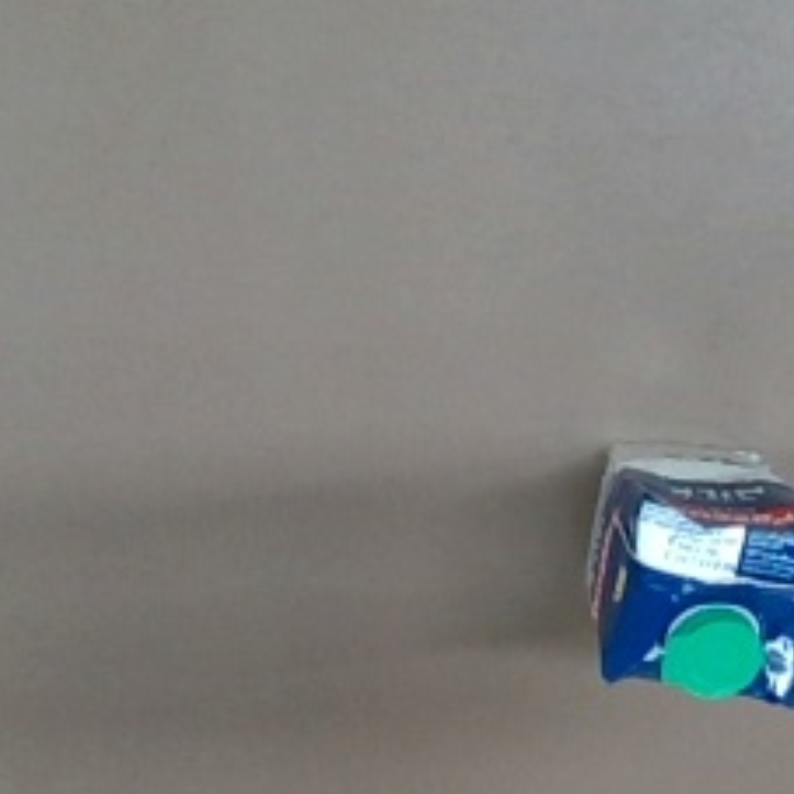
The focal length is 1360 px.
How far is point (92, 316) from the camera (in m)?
0.64
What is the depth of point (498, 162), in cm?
61.7
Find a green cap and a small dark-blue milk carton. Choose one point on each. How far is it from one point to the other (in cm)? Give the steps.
Green cap: at (715, 648), depth ~ 45.3 cm
Small dark-blue milk carton: at (704, 561), depth ~ 45.1 cm
Gap across the image ~ 2.9 cm
Depth gap = 45.3 - 45.1 = 0.2 cm
Total distance = sqrt(gap across the image**2 + depth gap**2) = sqrt(2.9**2 + 0.2**2) = 2.9 cm
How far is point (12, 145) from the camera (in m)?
0.62
